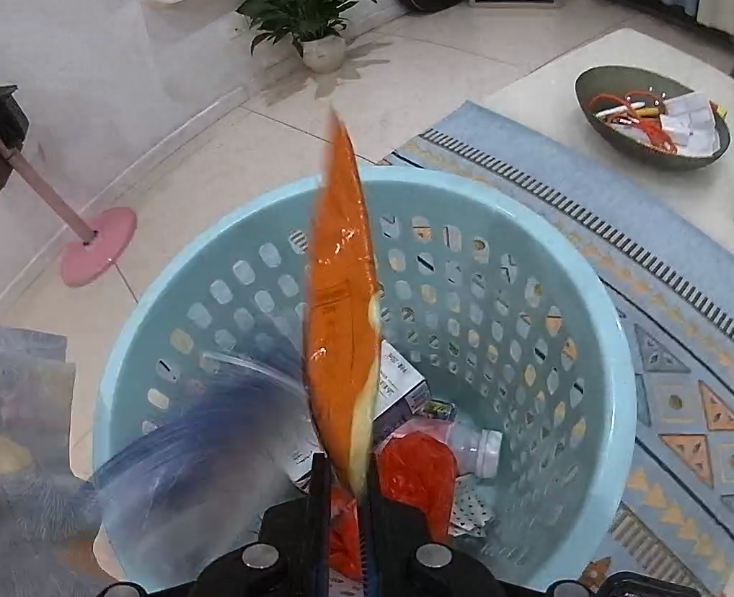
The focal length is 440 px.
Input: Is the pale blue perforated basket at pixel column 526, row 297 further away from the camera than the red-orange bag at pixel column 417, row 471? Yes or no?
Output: No
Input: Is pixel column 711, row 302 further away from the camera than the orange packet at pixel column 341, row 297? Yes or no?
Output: Yes
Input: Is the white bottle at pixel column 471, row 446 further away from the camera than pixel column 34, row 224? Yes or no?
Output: No
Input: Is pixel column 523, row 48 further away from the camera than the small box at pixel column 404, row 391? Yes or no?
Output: Yes
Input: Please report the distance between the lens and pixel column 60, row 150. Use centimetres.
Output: About 130.7 centimetres
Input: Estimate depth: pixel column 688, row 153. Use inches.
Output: About 20.5 inches
